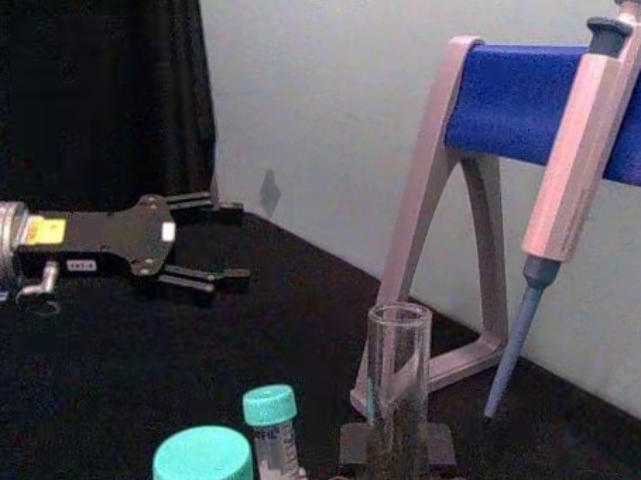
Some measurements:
Input: Are the camera and the spot at (444,20) separated by more than 20 cm? True or false?
Output: true
Input: Are the camera and the spot at (355,263) separated by more than 100 cm? True or false?
Output: false
Input: Are the camera and the spot at (12,388) separated by more than 20 cm? True or false?
Output: true
Input: Are the camera and the spot at (116,14) separated by more than 200 cm? True or false?
Output: false
Input: Are the camera and the spot at (573,298) separated by more than 30 cm? True or false?
Output: true
